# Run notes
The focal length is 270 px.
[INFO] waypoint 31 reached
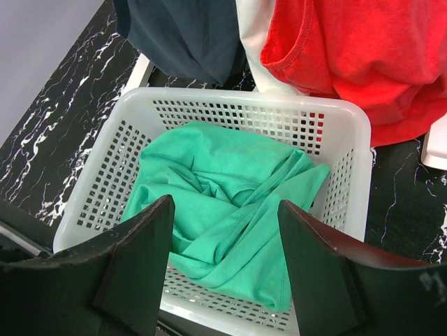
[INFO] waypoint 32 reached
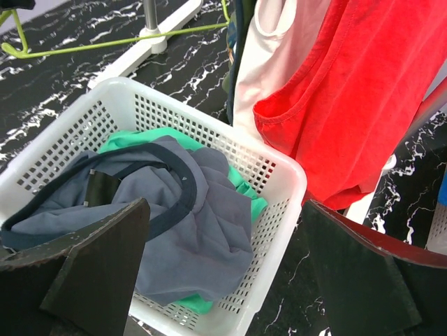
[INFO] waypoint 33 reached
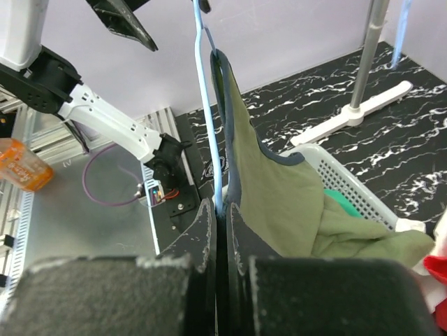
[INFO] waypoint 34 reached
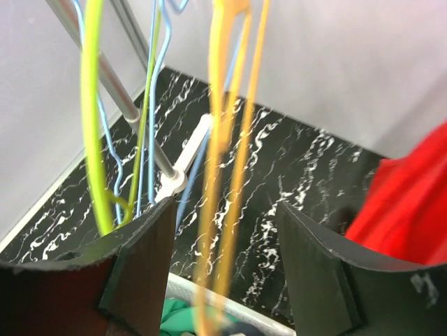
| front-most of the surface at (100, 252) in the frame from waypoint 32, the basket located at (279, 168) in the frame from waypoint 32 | The surface at (100, 252) in the frame from waypoint 32. |
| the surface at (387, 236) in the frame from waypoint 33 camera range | 41.7cm. |
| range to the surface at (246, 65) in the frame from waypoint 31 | 50.3cm. |
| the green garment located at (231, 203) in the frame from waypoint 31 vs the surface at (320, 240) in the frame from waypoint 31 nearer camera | The surface at (320, 240) in the frame from waypoint 31. |
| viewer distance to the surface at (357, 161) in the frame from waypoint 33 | 65.5cm. |
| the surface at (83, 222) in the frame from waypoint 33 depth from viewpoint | 71.1cm. |
